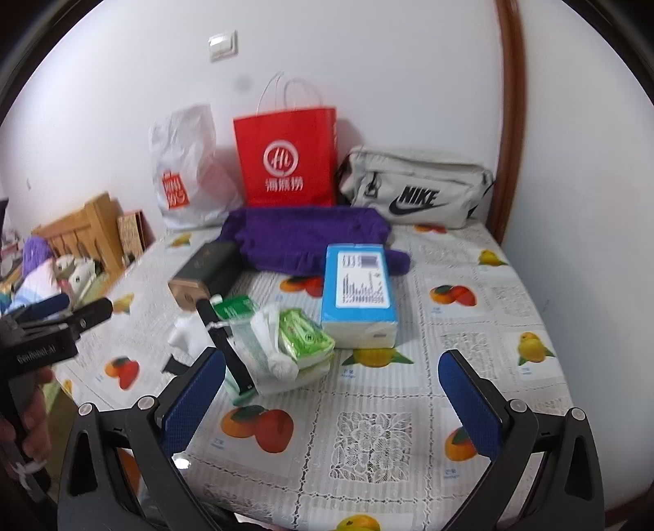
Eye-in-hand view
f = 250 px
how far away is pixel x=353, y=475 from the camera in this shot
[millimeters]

186 mm

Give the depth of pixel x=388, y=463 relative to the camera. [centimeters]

19.3 cm

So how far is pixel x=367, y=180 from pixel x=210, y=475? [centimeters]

61.0 cm

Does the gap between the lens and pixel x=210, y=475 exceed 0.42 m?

no

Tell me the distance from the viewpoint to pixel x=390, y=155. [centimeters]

51.4 cm

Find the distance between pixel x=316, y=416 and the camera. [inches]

9.5 in

